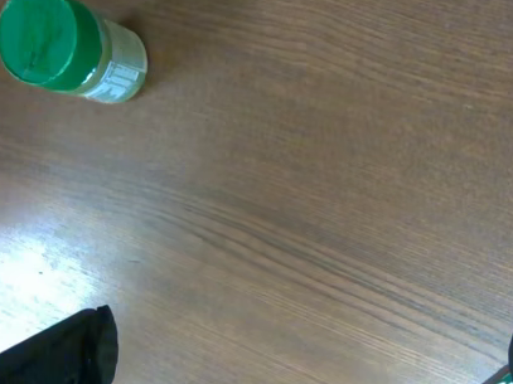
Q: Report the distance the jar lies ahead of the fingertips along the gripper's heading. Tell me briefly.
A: Close to 208 millimeters.
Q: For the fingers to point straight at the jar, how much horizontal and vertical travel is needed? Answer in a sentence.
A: That's 156 millimeters to the left and 40 millimeters up.
